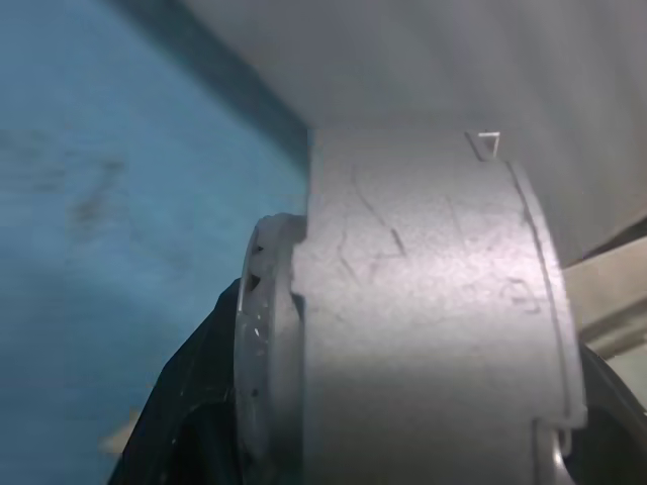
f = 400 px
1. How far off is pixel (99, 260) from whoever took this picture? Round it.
0.17 meters or so.
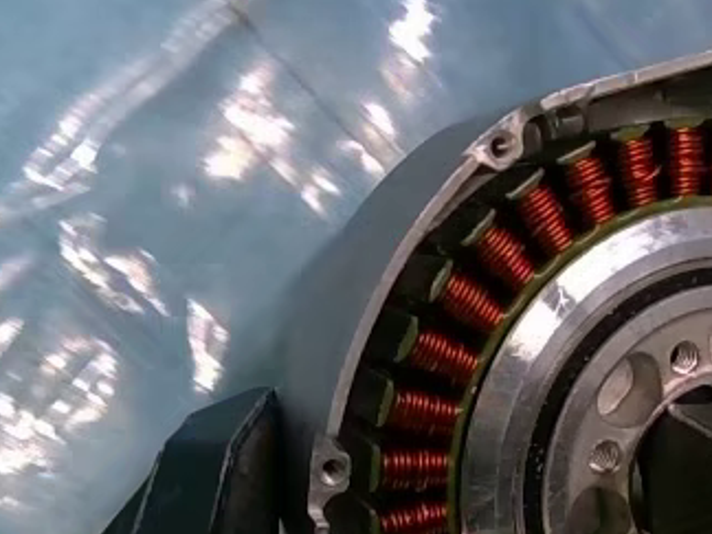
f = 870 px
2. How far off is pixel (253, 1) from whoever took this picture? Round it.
0.12 meters or so.
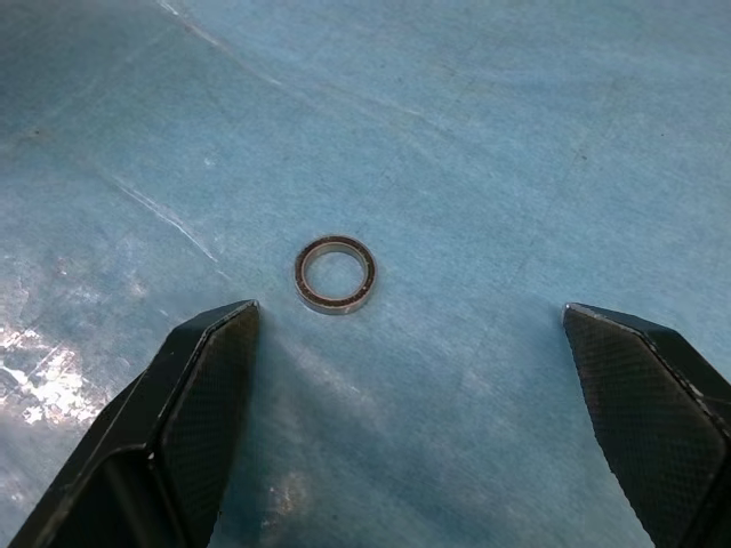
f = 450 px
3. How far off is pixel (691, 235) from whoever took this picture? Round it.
0.13 meters or so.
